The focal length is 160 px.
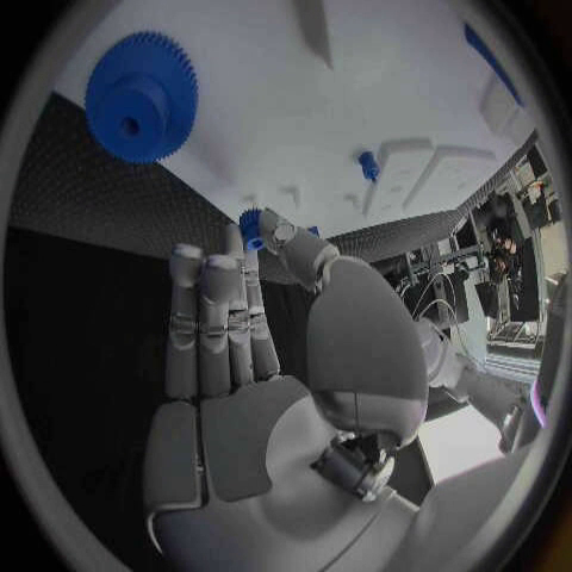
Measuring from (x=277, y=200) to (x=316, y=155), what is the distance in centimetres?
5.9

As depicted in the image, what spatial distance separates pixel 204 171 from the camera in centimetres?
10.2

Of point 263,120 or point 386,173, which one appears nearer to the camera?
point 263,120

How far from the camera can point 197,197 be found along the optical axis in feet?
0.428

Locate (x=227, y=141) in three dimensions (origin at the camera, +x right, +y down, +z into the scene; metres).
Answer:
(-0.036, -0.075, 0.085)

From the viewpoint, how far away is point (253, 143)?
0.301ft

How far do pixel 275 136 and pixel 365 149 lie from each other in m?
0.075

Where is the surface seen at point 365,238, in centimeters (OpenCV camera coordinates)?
(18.4, -8.1, 32.0)

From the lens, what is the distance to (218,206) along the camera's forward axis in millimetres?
145

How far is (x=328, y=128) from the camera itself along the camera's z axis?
8.7cm

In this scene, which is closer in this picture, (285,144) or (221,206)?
(285,144)

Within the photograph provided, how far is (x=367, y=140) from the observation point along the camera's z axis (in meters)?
0.094

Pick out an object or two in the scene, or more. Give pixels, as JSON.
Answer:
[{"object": "small blue gear", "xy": [249, 225]}, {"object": "bigger blue gear", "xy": [142, 97]}]

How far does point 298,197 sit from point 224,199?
75mm

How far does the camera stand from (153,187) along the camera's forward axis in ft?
0.326

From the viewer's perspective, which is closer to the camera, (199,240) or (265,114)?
(265,114)

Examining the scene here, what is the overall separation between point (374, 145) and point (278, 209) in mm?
111

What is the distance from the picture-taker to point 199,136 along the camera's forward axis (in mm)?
76
